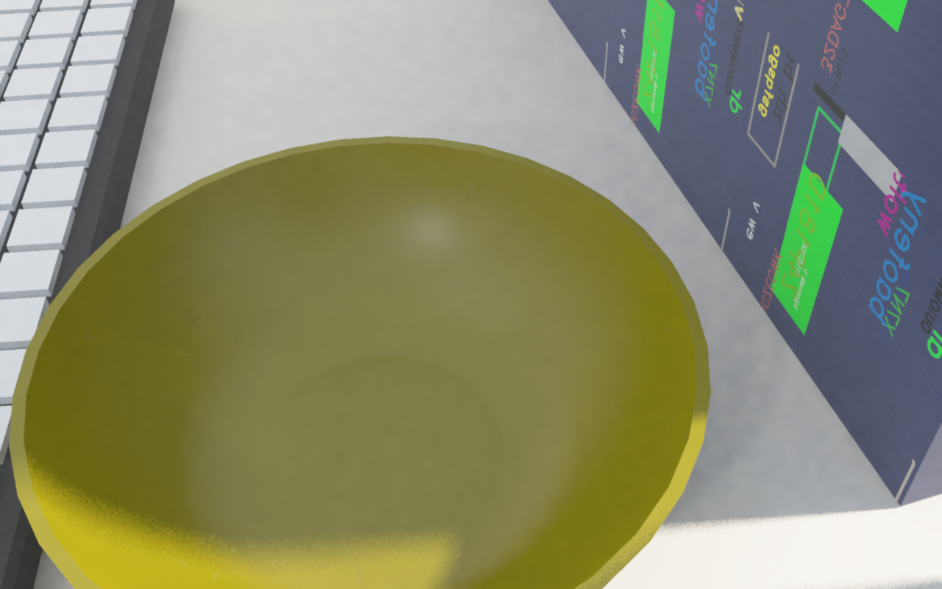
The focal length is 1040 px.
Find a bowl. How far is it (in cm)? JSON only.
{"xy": [363, 381], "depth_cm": 28.2}
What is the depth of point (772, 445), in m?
0.27
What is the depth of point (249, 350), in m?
0.28
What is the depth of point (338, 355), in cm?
28.9
